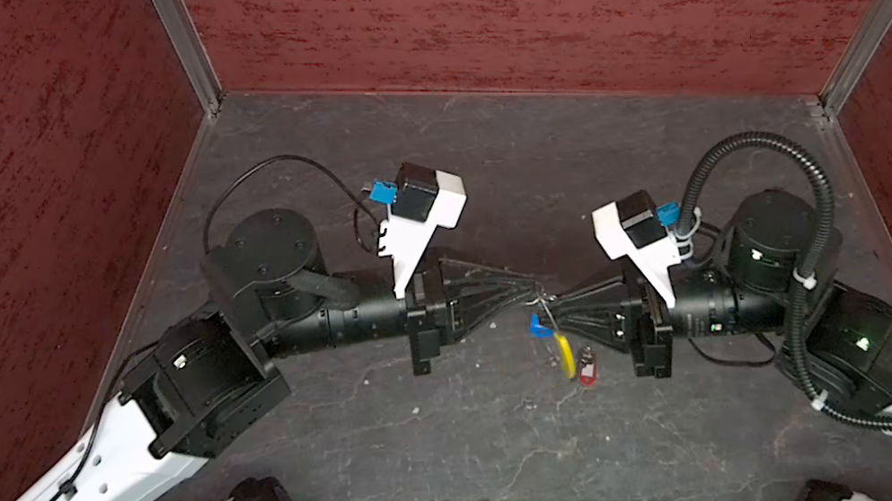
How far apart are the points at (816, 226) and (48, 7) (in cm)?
90.7
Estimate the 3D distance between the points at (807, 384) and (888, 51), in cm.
86.6
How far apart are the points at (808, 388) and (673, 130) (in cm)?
76.8
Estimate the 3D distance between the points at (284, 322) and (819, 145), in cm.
105.0
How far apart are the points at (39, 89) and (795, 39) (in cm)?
117.2
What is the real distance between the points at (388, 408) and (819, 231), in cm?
62.0
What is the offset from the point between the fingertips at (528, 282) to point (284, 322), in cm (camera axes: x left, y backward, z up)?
16.9, 7.9, -1.2
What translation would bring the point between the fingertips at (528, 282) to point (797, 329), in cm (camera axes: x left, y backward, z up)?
-19.9, 3.2, -2.9
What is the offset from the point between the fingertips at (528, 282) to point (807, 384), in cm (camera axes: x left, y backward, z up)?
-19.6, 5.3, -6.3
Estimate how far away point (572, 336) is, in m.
0.940
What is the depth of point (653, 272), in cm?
49.5
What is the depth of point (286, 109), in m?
1.219
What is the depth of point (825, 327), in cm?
48.7
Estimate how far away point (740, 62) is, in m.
1.207
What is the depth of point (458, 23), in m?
1.133
